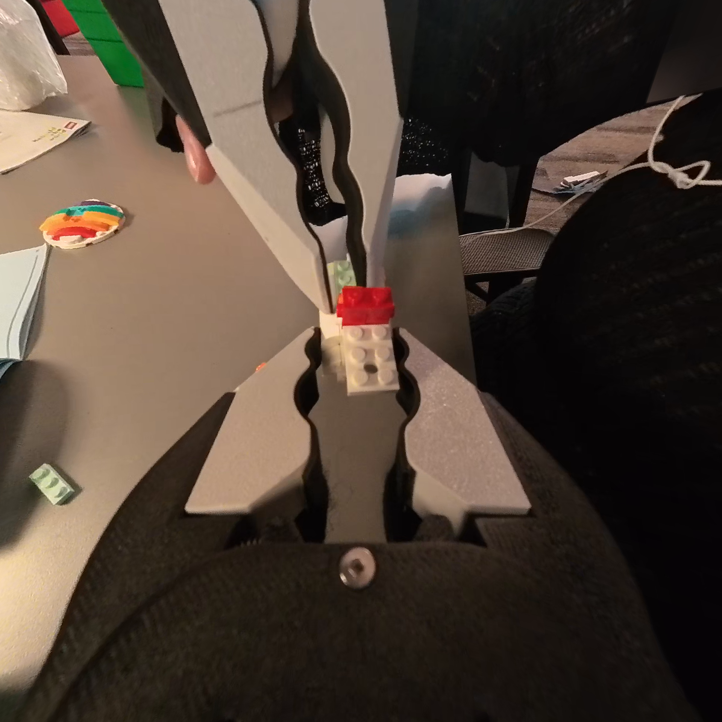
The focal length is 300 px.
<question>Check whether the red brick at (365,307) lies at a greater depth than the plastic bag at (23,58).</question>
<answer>no</answer>
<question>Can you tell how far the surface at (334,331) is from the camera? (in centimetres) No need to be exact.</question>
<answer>approximately 12 centimetres</answer>
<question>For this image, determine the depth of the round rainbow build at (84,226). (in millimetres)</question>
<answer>approximately 257 millimetres</answer>
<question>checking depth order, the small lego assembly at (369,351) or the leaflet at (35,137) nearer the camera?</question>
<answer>the small lego assembly</answer>
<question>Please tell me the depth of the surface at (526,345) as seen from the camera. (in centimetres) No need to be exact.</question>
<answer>approximately 24 centimetres</answer>
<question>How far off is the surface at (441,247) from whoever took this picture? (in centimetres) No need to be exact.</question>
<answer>approximately 26 centimetres</answer>
